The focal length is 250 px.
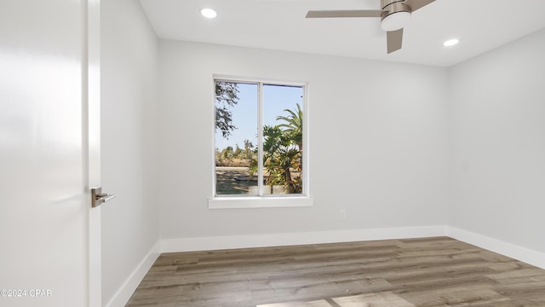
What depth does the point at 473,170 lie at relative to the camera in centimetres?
335

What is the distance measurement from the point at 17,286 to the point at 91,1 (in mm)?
945

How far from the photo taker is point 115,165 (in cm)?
173

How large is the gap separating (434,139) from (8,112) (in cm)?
432

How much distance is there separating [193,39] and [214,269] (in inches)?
101

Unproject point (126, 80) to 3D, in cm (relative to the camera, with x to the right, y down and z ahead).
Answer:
(-115, -57, 195)

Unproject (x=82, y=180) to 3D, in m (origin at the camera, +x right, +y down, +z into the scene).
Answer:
(-0.65, 0.09, 0.84)

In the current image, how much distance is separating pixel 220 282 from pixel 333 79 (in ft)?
9.09

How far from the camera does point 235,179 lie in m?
3.26

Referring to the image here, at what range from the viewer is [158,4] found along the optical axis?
7.42 feet

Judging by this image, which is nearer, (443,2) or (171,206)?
(443,2)

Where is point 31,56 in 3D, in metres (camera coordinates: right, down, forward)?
(-0.59, -0.24, 0.61)

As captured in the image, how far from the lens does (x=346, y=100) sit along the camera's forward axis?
11.2ft

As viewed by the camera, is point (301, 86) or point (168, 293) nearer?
point (168, 293)

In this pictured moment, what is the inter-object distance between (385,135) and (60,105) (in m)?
3.57

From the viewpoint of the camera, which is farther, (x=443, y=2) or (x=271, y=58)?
(x=271, y=58)

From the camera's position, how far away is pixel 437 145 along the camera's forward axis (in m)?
3.67

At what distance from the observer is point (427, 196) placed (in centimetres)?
363

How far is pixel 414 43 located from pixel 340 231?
2.54 m

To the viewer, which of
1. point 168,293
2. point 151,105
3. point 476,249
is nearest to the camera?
point 168,293

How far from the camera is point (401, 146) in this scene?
11.7ft

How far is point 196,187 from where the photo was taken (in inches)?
118

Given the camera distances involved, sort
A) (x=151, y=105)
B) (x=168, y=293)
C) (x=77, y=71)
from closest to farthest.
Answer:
(x=77, y=71)
(x=168, y=293)
(x=151, y=105)
